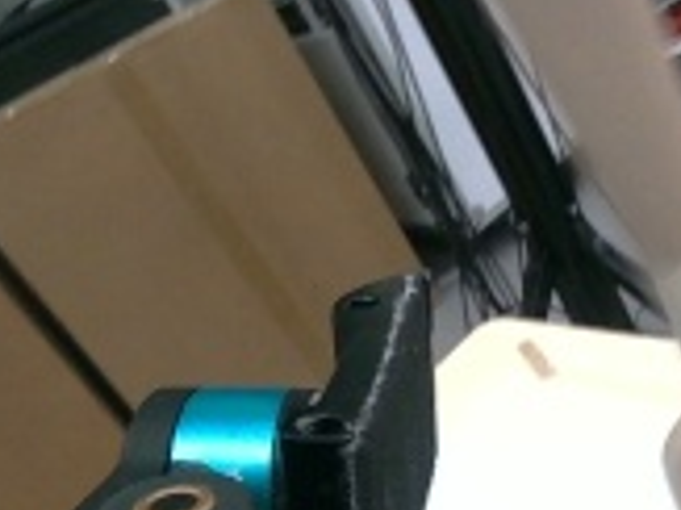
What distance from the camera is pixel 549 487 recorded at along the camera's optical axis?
20.75 inches

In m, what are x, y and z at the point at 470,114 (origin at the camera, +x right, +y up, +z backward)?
(0.213, 0.226, -1.473)

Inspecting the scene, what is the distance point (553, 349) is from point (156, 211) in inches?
57.18

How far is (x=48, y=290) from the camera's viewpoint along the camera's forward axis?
76.28 inches

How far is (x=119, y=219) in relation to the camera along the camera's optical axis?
6.497ft

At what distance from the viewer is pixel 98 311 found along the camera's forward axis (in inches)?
77.82

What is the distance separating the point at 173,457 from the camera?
0.273 feet

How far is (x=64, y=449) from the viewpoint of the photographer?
197.3cm

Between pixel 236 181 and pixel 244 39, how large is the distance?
0.32 m

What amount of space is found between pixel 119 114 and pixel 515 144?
89.6 cm

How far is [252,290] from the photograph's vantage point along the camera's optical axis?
2114 mm

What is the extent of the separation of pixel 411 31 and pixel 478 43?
13.1cm

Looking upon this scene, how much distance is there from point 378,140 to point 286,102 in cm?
29.8

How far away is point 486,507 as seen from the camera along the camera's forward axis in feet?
1.78

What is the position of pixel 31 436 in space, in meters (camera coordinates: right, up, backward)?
(-0.599, -0.366, -1.941)

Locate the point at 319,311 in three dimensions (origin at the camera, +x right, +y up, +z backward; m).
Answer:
(-0.040, -0.135, -2.193)

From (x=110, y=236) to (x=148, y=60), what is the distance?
373 mm

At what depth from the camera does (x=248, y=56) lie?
6.957 feet
